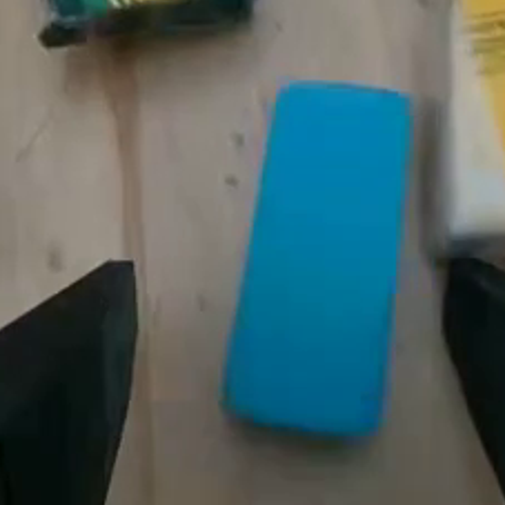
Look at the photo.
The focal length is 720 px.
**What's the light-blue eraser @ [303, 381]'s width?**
About 0.8 in

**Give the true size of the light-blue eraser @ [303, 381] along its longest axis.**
About 2.1 in

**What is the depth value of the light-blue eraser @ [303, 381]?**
About 3.9 in

